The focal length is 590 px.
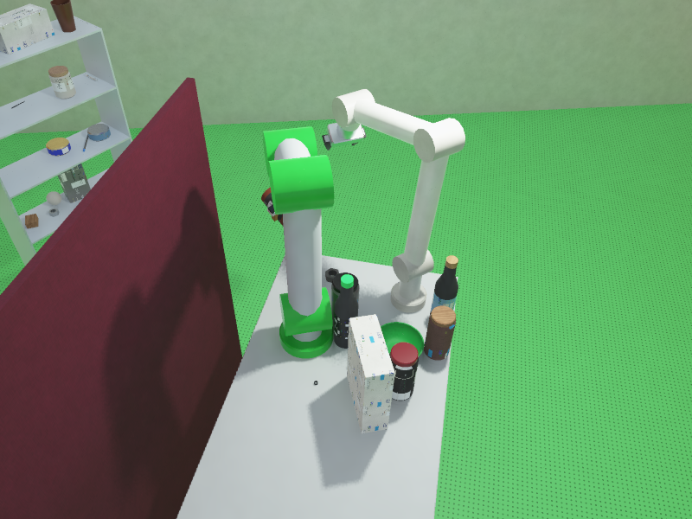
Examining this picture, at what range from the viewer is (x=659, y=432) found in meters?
2.229

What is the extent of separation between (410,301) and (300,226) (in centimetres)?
50.9

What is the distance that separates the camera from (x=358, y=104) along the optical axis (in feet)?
4.627

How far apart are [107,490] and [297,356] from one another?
1.748ft

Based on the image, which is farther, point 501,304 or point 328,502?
point 501,304

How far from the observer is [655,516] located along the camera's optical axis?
2.000 metres

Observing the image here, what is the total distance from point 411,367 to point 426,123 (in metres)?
0.545

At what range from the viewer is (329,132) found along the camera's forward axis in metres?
1.572

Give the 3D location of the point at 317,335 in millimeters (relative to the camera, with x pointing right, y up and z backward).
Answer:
(-74, -194, -1509)

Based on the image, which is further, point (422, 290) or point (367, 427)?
point (422, 290)

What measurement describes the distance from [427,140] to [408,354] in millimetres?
479

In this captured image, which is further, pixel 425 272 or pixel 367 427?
pixel 425 272

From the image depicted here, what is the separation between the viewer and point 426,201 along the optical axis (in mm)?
1363

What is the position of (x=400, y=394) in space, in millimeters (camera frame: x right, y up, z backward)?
(131, -323, -1404)

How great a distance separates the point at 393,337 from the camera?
61.35 inches

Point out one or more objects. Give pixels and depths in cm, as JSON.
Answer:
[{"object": "box", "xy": [369, 373], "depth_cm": 121.4}, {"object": "jar", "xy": [439, 332], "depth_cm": 143.4}, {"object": "bottle", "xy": [446, 285], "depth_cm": 148.9}]

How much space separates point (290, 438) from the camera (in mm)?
1351

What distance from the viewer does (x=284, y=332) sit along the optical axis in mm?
1529
